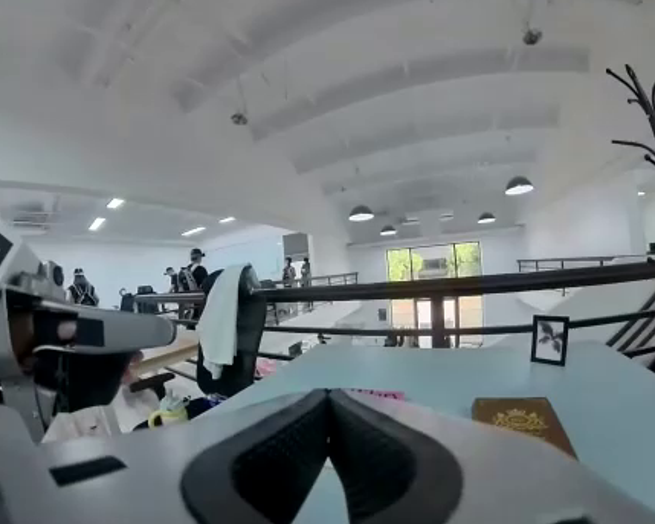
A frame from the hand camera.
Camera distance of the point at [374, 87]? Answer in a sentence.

The photo places the point at [374, 87] at a depth of 9.6ft.

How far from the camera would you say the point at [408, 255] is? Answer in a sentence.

The distance between the lens and the point at [408, 255] is 23.6ft.

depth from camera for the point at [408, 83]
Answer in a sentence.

Along the camera's viewing axis, the point at [408, 83] is 9.0ft out.

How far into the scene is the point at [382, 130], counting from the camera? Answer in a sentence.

The photo places the point at [382, 130] at a depth of 13.2ft.

